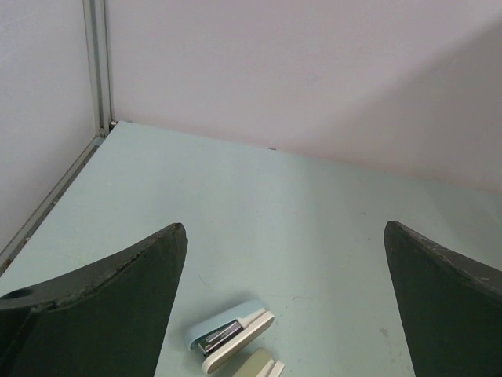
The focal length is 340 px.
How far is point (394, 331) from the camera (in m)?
0.483
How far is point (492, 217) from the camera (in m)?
0.799
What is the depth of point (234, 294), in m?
0.465
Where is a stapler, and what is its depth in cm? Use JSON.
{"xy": [220, 335], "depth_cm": 38.8}
